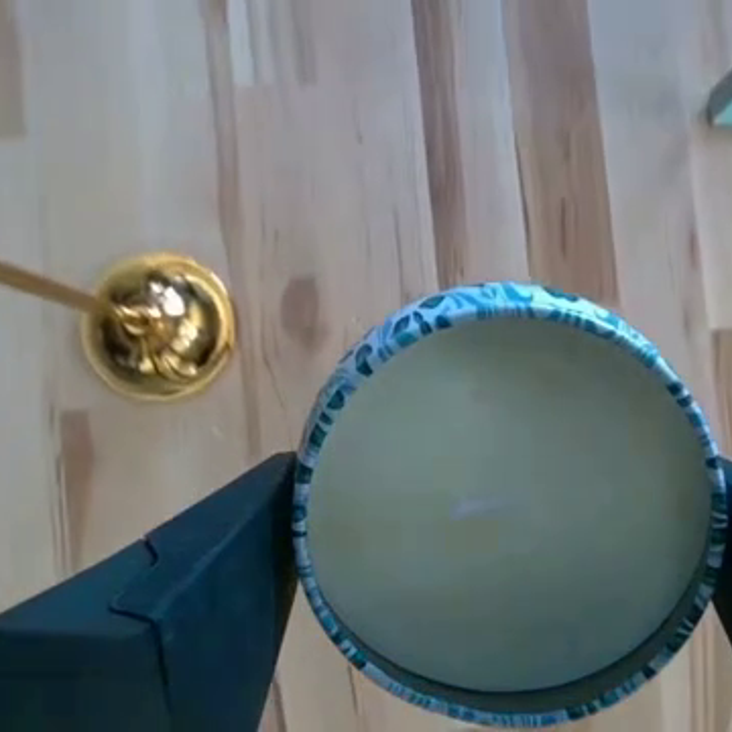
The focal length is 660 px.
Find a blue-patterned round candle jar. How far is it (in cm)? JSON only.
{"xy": [511, 489], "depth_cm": 9.3}
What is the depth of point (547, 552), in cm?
9.5
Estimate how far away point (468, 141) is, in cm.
32.2
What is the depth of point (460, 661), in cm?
9.7
